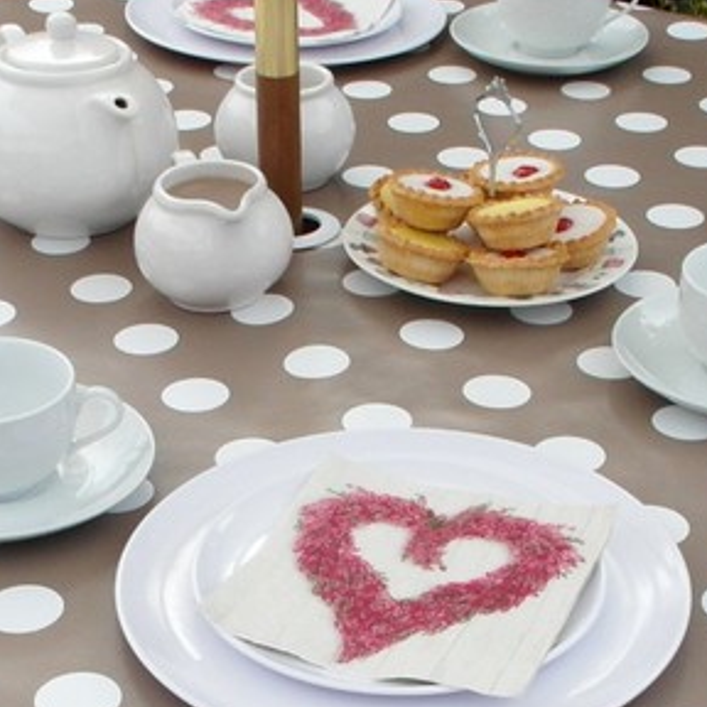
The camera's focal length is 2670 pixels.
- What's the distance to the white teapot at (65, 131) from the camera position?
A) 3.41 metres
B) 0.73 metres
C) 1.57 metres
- C
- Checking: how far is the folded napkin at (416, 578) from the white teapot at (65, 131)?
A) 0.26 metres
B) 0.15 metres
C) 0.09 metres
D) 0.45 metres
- D
